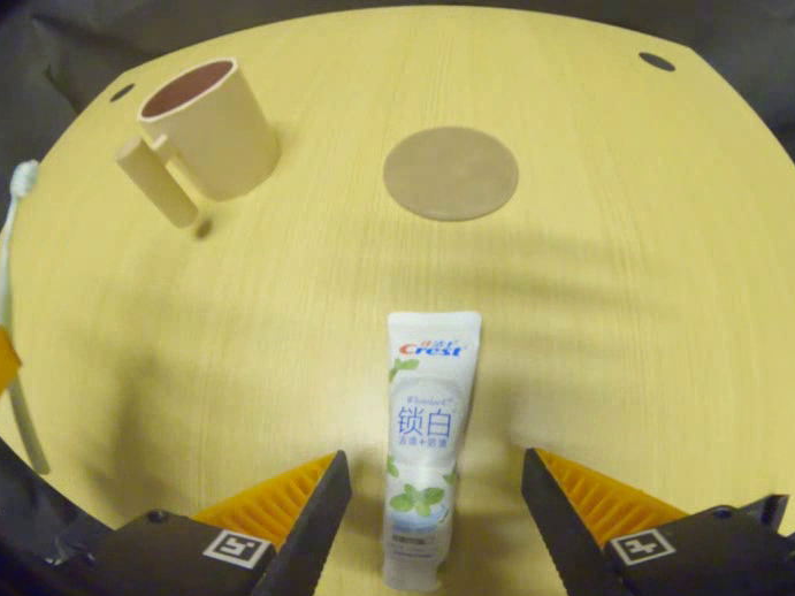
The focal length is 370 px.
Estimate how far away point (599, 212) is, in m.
0.232
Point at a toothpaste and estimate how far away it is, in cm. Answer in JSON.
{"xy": [434, 338], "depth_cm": 19.0}
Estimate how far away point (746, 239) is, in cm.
22.3
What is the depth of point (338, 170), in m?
0.251
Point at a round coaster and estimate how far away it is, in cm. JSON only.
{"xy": [450, 174], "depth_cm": 24.4}
